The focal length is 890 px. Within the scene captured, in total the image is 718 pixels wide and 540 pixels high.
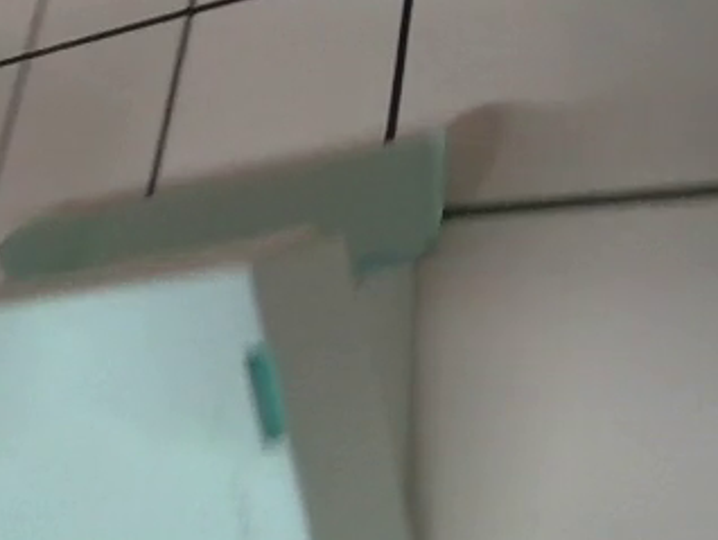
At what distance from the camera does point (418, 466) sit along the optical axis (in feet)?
0.804

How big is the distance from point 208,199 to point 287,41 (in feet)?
0.214

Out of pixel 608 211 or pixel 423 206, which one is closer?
pixel 608 211

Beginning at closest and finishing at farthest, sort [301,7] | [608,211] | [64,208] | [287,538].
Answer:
1. [287,538]
2. [608,211]
3. [301,7]
4. [64,208]

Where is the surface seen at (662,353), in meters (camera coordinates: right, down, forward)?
(0.073, 0.020, 0.226)

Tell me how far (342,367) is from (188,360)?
1.41 inches

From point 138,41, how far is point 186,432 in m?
0.225

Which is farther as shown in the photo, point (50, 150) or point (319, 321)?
point (50, 150)

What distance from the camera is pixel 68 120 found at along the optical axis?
37.4 cm

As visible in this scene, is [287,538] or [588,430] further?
[588,430]

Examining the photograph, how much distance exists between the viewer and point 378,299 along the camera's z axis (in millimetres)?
268

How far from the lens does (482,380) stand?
0.805 feet

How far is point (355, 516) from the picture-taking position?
20.4 cm

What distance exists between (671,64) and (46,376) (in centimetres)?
18.5

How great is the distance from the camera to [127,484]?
207mm

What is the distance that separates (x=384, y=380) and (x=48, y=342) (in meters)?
0.097

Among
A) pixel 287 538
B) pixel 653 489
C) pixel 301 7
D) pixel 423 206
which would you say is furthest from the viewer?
pixel 301 7

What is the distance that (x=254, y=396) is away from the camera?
0.187 m

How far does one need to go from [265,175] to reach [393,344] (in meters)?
0.084

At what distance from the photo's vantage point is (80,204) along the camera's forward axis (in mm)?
351

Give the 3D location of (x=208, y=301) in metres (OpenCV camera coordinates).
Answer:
(-0.032, 0.007, 0.187)

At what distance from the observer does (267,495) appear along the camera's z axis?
7.51 inches

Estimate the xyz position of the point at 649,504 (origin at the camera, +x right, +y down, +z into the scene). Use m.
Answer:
(0.067, 0.055, 0.215)
